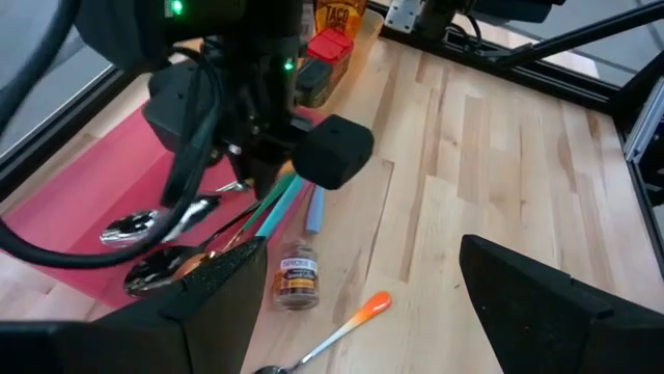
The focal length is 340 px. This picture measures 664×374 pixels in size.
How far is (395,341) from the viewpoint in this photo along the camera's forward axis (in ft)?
1.046

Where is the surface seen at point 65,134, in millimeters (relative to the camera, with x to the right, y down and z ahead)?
(-296, -61, 366)

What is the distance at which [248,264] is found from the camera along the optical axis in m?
0.087

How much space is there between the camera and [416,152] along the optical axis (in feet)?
1.514

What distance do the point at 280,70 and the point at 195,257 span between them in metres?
0.189

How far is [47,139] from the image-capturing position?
1.151 ft

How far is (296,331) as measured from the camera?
0.308 meters

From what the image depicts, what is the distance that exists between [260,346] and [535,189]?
0.407 m

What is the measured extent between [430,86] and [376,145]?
0.176 metres

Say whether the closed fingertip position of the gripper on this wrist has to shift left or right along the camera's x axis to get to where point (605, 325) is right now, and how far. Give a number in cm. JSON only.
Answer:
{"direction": "right", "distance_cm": 3.5}

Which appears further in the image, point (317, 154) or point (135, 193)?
point (135, 193)

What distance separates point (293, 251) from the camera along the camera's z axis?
31.0 centimetres

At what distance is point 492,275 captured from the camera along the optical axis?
0.088m

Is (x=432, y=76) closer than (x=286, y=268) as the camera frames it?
No

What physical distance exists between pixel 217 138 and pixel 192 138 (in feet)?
0.067

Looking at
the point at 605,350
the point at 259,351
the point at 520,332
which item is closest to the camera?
the point at 605,350

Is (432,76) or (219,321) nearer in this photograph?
(219,321)

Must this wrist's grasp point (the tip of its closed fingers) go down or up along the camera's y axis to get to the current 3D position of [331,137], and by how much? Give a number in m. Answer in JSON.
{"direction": "up", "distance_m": 0.056}

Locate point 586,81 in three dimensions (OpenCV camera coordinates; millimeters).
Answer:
(462, -199, 610)

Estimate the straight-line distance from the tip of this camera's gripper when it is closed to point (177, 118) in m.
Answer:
0.156

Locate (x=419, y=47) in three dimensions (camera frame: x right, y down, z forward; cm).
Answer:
(15.3, -25.7, 60.2)

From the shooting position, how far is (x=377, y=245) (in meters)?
0.372

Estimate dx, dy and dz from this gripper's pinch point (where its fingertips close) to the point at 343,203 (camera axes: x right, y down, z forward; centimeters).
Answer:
(0.0, -0.4, 28.5)

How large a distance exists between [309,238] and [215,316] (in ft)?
0.960

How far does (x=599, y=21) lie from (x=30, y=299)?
78.0 centimetres

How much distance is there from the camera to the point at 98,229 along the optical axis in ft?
1.066

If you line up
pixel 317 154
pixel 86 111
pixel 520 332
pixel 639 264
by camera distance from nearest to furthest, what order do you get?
pixel 520 332, pixel 317 154, pixel 86 111, pixel 639 264
